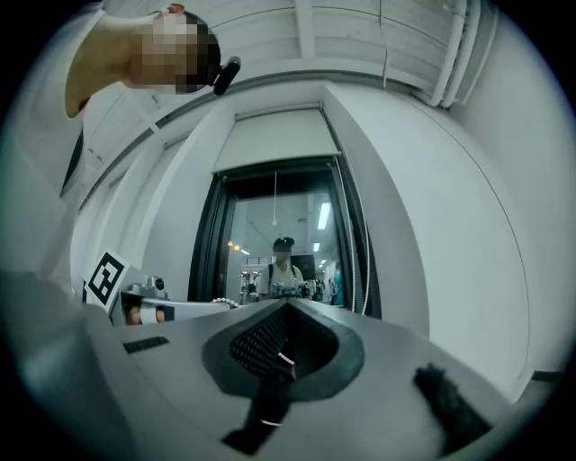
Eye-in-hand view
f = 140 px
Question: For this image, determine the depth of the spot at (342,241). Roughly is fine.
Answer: Somewhere near 59 cm.

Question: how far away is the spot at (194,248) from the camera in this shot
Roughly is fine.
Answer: It's about 56 cm away.

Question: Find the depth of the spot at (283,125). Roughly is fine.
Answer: Somewhere near 84 cm.

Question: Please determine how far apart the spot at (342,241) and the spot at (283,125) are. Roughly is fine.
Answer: Around 89 cm, point to point.

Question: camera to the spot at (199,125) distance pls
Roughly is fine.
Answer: Roughly 63 cm from the viewpoint.

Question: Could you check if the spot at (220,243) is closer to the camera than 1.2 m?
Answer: yes

